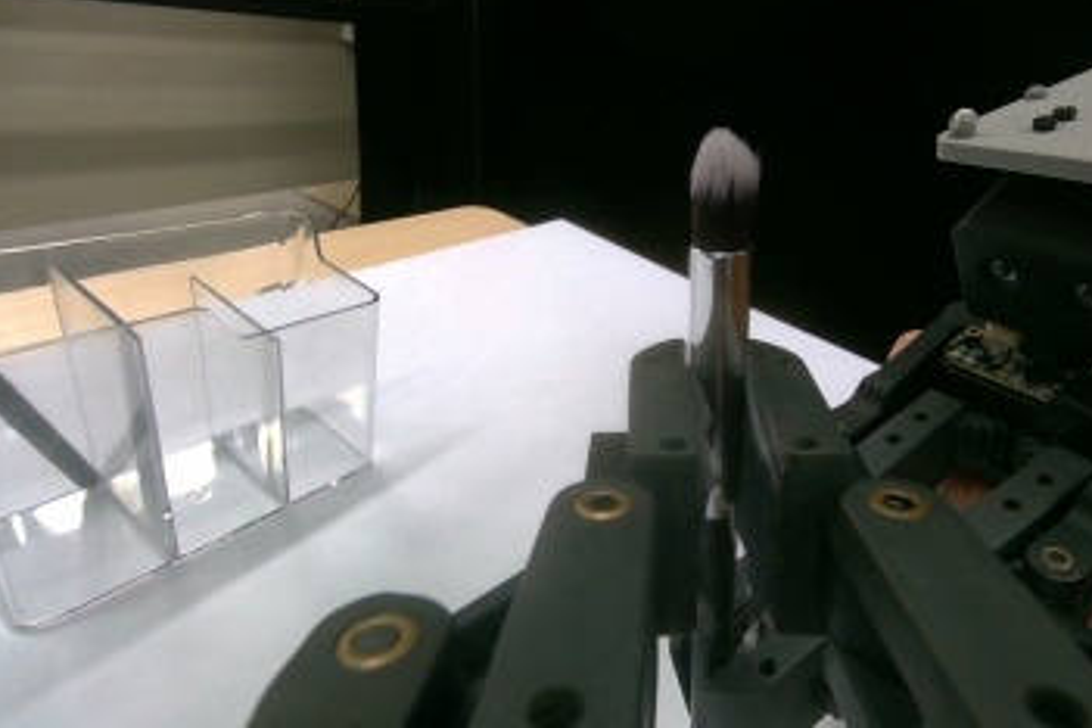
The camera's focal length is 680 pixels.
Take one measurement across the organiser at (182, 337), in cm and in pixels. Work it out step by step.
Physical span ≈ 11.5 cm
Edges: (157, 231), (199, 548)
Span in pixels = √((199 - 157)² + (548 - 231)²) = 320 px
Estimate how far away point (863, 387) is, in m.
0.172
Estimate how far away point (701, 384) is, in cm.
8.9
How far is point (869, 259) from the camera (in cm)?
99.1
